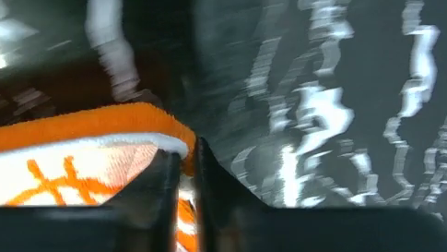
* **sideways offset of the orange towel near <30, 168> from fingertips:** 2.3 inches left
